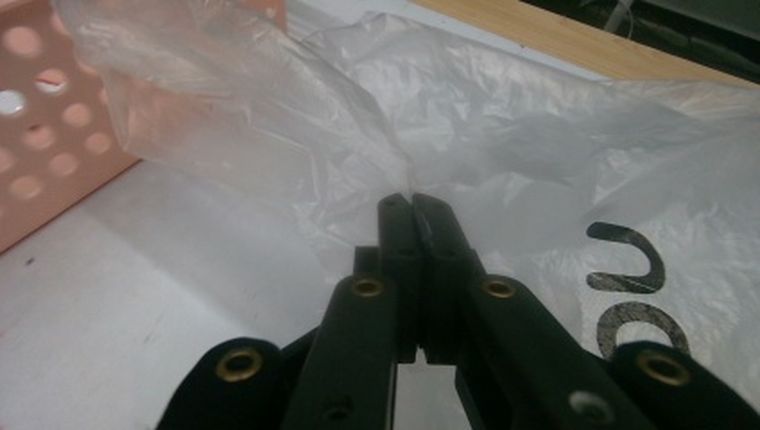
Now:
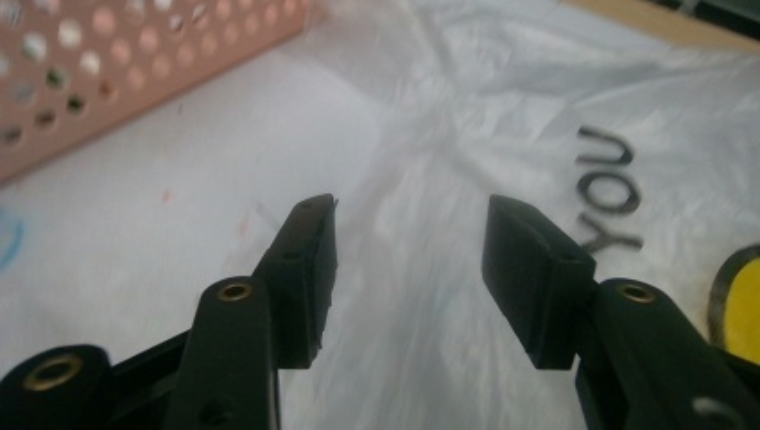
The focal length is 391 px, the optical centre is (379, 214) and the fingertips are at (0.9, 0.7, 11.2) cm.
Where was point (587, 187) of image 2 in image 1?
[614, 333]
